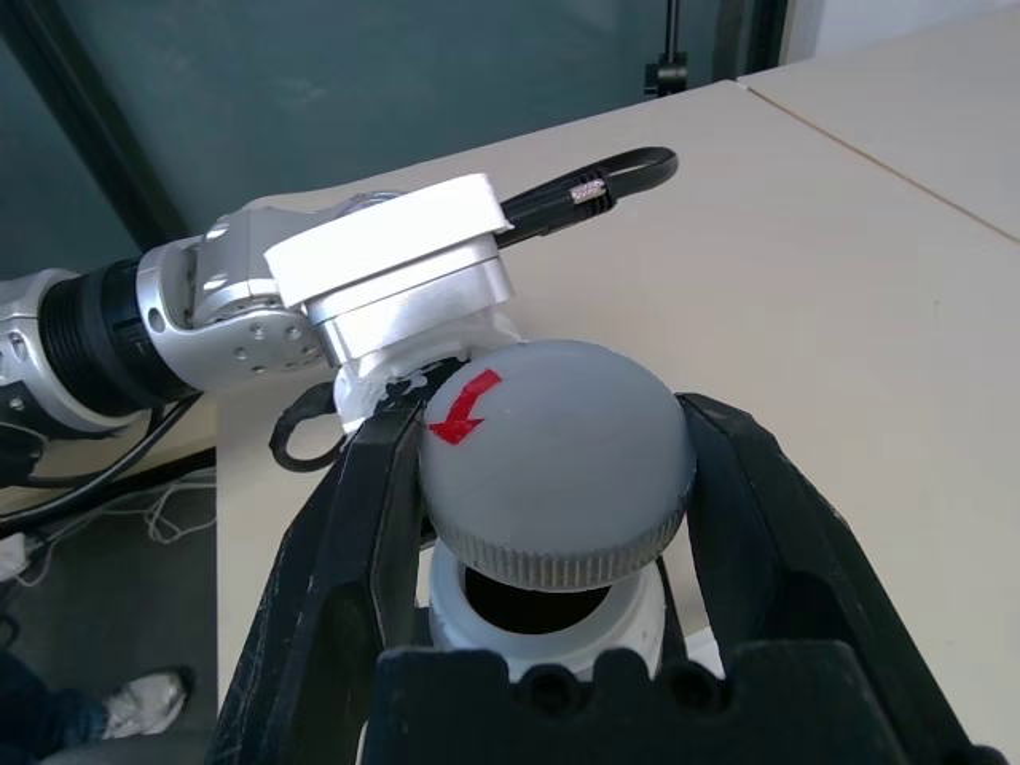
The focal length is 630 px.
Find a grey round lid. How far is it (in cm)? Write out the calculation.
Location: (558, 453)
Edge pixels: (421, 466), (694, 466)
Apparent span = 694 - 421 = 273 px
Real span ≈ 4.9 cm
Depth = focal length · real span / apparent span = 630 · 4.9 / 273 = 11.3 cm
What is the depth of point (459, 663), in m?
0.063
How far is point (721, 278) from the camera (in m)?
0.480
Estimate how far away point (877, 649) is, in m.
0.068
